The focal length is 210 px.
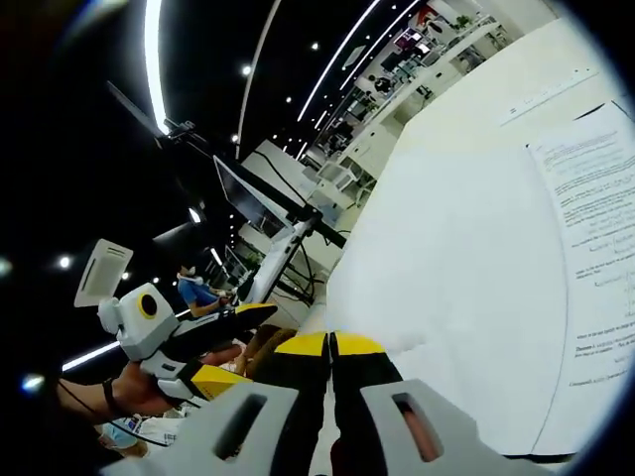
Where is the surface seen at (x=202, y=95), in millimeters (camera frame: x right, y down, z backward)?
(-1785, -2151, -2109)

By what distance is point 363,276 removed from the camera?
0.36 m

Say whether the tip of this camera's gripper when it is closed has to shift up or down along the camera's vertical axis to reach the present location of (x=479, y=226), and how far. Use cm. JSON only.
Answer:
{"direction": "up", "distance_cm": 7.9}

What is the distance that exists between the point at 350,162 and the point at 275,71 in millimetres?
2368

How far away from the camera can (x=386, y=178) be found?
60.2cm

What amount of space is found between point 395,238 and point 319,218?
299mm

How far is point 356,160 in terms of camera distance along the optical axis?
268.0 cm

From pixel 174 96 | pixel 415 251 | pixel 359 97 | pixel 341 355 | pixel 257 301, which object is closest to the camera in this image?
pixel 341 355

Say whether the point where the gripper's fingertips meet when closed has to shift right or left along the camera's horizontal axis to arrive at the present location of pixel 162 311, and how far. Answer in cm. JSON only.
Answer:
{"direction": "left", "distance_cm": 18.3}

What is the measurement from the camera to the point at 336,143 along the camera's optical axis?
4695 millimetres

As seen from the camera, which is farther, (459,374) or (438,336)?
(438,336)

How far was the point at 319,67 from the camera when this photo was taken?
3.70 metres

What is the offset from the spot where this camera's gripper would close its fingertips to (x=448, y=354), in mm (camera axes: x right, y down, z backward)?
(97, 30, -7)

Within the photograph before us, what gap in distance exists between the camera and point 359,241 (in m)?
0.48

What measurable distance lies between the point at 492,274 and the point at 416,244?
0.477 ft

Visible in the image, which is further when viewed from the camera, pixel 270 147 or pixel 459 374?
pixel 270 147

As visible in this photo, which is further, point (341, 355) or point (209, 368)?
point (209, 368)

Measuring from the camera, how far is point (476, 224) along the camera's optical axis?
0.19m

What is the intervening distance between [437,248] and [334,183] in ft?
10.48

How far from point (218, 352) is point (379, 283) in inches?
9.43

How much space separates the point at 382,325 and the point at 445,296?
9.0 cm

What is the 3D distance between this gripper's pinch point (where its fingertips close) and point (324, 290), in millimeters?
363

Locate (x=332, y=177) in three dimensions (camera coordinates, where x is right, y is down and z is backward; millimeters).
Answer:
(122, -1037, -3196)

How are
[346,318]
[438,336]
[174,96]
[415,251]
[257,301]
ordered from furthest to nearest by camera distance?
[174,96]
[257,301]
[346,318]
[415,251]
[438,336]

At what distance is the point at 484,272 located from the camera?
0.490 feet

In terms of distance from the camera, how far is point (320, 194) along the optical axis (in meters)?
4.07

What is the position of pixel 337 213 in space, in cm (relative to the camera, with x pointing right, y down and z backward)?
(24.3, -55.7, -398.7)
